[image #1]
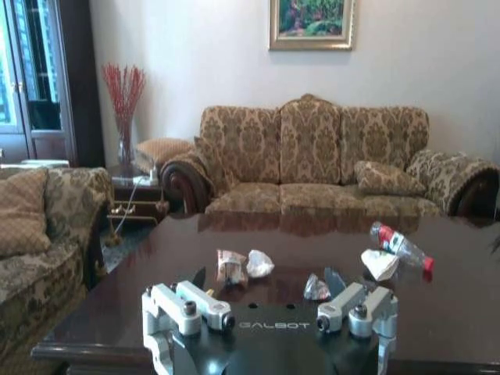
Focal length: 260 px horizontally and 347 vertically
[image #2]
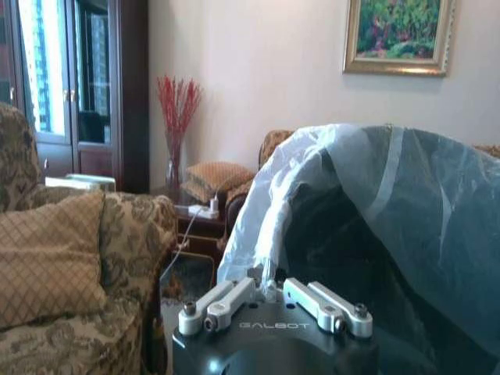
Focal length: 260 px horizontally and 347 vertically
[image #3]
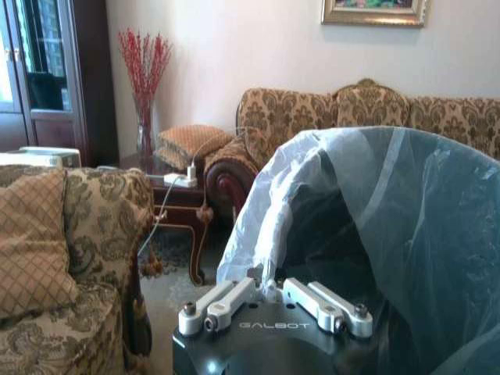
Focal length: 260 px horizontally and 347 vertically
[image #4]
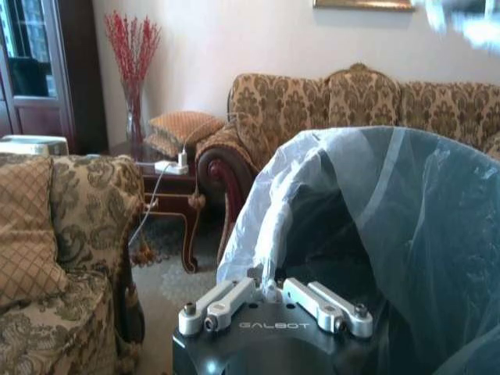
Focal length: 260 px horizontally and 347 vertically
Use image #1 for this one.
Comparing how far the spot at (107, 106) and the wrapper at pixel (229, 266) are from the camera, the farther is the spot at (107, 106).
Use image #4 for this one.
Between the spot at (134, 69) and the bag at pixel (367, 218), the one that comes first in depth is the bag at pixel (367, 218).
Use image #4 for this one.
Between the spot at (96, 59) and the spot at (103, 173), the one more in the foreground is the spot at (103, 173).
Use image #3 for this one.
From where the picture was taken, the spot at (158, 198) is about 1.471 metres away.
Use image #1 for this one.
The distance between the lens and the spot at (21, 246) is 1.069 metres.
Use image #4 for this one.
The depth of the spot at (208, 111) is 2.172 metres.
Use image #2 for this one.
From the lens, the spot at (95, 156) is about 2.100 metres away.
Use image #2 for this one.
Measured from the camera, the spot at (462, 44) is 2.009 metres away.
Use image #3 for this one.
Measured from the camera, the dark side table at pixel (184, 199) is 1.463 metres away.
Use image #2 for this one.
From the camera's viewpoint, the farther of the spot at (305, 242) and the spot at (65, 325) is the spot at (65, 325).
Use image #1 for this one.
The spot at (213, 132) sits 2.277 metres from the camera.
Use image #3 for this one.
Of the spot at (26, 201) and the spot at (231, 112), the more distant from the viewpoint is the spot at (231, 112).
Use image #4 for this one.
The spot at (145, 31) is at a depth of 2.006 metres.
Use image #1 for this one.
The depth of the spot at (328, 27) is 2.394 metres.
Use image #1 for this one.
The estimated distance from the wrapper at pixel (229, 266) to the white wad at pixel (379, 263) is 0.471 metres.
